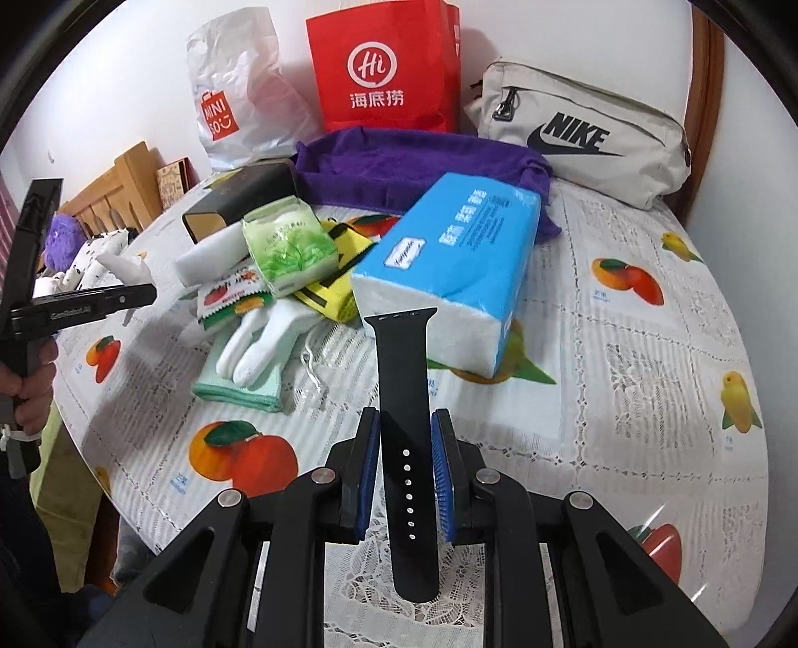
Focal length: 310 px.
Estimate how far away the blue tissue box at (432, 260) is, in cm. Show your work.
Physical size ≈ 8.8 cm
Endpoints: (375, 244), (521, 287)
Apparent size = √((521 − 375)² + (287 − 244)²) = 152 px
Distance from the camera = focal length × physical size / apparent size = 310 × 8.8 / 152 = 17.9 cm
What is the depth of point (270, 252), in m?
0.20
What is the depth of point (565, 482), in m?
0.14
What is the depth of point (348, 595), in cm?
10.9
